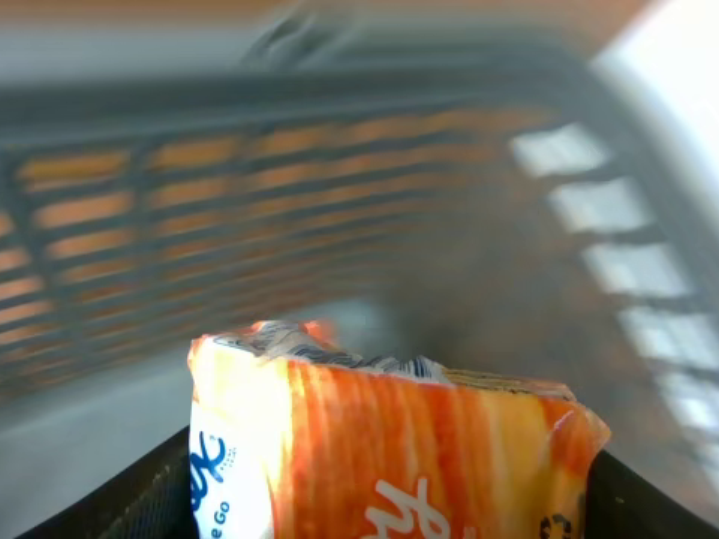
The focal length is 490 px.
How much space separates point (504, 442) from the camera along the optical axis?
2.58 inches

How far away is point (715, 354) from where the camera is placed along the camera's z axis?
208 millimetres

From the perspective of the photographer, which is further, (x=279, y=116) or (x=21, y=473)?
(x=21, y=473)

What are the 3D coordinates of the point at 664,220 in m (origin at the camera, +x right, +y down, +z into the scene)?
(0.138, -0.022, 0.214)

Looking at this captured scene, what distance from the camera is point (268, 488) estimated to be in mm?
64

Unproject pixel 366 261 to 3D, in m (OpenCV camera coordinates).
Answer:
(0.005, -0.006, 0.348)

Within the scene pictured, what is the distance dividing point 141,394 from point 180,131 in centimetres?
21.9

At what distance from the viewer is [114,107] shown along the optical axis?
5.64 inches

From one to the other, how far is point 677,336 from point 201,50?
9.04 inches

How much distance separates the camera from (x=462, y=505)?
6.4 cm

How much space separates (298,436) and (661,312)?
219 millimetres

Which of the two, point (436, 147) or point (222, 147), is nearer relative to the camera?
point (222, 147)

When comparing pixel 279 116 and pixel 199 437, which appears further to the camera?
pixel 279 116

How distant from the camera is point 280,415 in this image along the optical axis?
65 millimetres

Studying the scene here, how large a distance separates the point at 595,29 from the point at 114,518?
533mm

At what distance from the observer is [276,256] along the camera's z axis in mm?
284

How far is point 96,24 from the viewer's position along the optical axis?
0.13 meters

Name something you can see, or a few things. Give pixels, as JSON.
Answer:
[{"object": "grey mesh basket", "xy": [265, 165]}]
